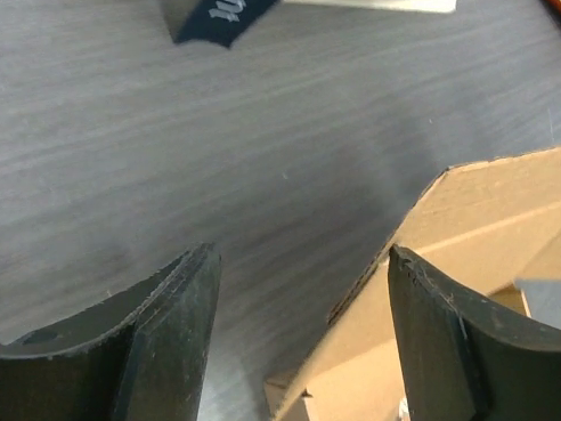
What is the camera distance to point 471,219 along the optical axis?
174 millimetres

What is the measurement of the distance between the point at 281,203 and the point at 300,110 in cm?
6.9

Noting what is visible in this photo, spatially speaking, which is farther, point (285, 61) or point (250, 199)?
point (285, 61)

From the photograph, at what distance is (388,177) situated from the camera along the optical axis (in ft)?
1.088

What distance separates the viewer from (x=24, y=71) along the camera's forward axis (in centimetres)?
23.0

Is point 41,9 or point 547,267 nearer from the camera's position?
point 41,9

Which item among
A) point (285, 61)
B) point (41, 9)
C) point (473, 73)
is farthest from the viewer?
point (473, 73)

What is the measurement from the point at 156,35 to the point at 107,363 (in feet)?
0.781

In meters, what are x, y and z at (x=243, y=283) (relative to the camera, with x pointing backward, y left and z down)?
(-0.263, 0.021, 0.042)

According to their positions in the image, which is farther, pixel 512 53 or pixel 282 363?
pixel 512 53

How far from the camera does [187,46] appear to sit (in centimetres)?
27.5

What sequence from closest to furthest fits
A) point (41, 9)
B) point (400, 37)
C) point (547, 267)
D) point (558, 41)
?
1. point (41, 9)
2. point (547, 267)
3. point (400, 37)
4. point (558, 41)

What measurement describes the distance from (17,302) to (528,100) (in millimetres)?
471

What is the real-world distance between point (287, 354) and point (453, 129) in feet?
0.788

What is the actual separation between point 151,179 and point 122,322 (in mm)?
174

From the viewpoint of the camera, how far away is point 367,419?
0.927 ft

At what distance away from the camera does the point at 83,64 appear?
244mm

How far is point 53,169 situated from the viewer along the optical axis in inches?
8.97

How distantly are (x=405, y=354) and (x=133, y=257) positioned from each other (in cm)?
16.0

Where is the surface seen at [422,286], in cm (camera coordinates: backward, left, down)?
(-10.4, -3.4, 1.8)

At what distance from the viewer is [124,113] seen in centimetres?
24.9

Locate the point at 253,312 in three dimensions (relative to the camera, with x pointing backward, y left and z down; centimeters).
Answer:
(-26.2, 1.5, 5.9)

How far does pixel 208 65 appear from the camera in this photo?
278mm
